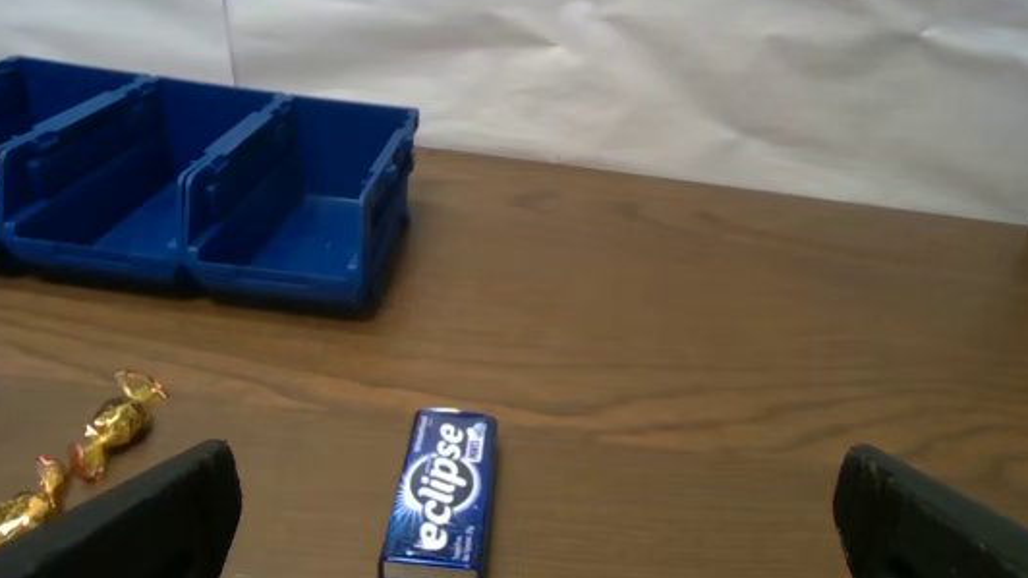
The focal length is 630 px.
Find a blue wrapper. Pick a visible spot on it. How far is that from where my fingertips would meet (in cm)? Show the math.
Where the fingertips would meet: at (543, 446), depth ≈ 9.9 cm
Blue wrapper: at (431, 563), depth ≈ 22.9 cm
Forward = object depth - fingertip depth = 22.9 - 9.9 = 13.0 cm
Right of the fingertips ≈ -4.0 cm
Down from the fingertips ≈ 8.3 cm
Total distance = √(forward² + right² + down²) = √(13.0² + (-4.0)² + 8.3²) = 15.9 cm
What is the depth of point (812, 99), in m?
0.58
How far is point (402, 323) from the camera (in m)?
0.38
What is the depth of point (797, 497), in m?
0.31
